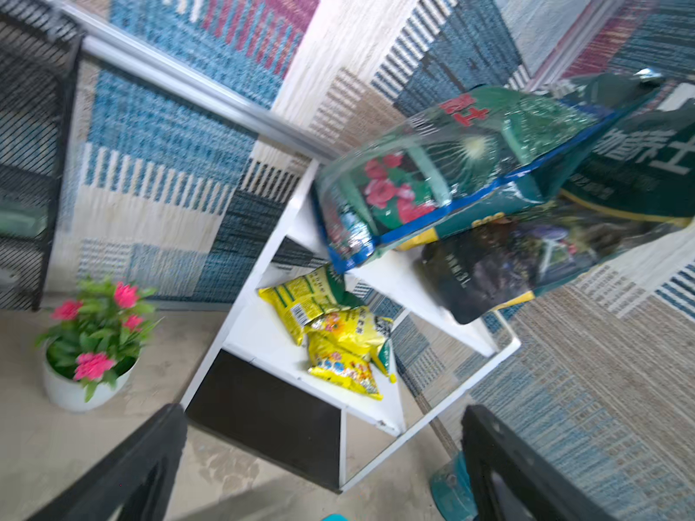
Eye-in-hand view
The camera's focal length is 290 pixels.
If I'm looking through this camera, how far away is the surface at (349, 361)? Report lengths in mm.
I'd say 413 mm.
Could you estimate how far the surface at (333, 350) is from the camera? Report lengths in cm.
Close to 41.5 cm.
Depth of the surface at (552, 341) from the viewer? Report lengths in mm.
Roughly 658 mm.
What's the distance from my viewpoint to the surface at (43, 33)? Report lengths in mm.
I'd estimate 266 mm.
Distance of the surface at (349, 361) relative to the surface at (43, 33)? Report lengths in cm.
roughly 48.6 cm
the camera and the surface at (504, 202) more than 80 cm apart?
no
